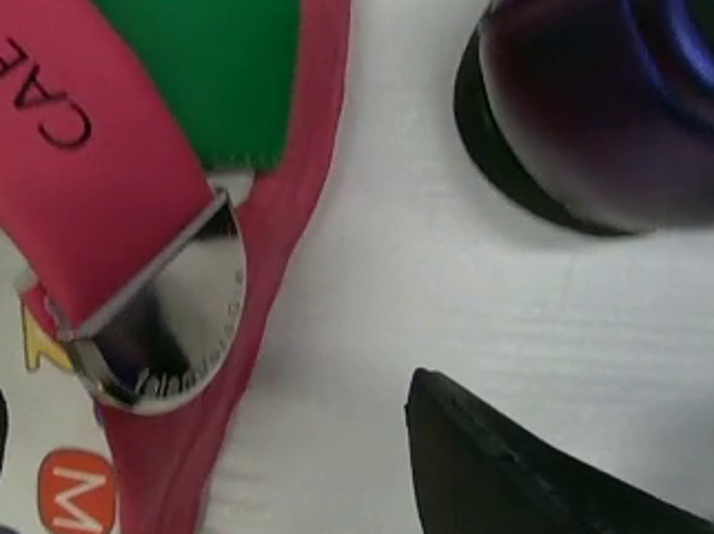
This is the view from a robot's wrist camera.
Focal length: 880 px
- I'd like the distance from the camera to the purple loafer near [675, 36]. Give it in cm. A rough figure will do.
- Approx. 13 centimetres.
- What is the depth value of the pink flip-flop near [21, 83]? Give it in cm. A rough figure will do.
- Approx. 15 centimetres.
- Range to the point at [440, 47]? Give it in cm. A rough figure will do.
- Approx. 24 centimetres.
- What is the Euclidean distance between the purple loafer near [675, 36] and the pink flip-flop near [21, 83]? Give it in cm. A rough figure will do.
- Approx. 11 centimetres.
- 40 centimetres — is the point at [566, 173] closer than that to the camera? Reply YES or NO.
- YES.
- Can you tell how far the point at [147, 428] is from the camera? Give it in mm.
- Approx. 188 millimetres.
